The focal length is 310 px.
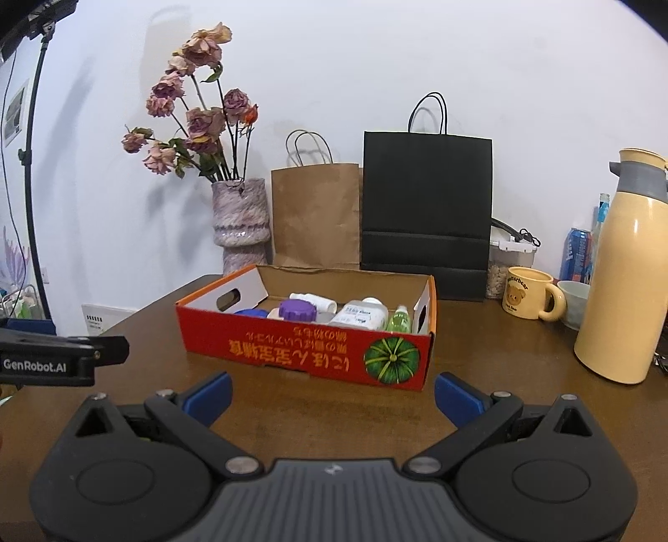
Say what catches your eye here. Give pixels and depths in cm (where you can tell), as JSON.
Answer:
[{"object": "cream flask", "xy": [622, 271]}, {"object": "yellow bear mug", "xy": [528, 292], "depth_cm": 47.7}]

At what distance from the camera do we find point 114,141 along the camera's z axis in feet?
2.417

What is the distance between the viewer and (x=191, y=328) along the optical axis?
381 millimetres

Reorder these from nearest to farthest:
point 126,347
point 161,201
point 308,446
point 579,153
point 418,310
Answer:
point 126,347 → point 308,446 → point 418,310 → point 579,153 → point 161,201

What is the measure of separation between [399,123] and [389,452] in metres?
0.641

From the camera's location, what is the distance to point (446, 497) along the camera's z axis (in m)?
0.045

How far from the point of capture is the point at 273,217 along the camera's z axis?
0.691m

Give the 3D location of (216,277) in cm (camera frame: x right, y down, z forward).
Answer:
(-30.7, -6.1, 75.8)

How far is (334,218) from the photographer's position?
636 mm

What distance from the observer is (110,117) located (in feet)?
2.324

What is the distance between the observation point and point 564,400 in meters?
0.073

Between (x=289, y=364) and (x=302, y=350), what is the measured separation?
0.029m

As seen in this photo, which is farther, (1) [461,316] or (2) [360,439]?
(1) [461,316]

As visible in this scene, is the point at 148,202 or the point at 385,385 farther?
the point at 148,202

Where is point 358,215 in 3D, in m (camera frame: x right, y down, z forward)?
(0.049, -0.180, 0.632)

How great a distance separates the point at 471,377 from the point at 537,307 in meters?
0.258

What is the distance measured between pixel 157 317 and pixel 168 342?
5.06 inches

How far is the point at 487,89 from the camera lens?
0.520 metres
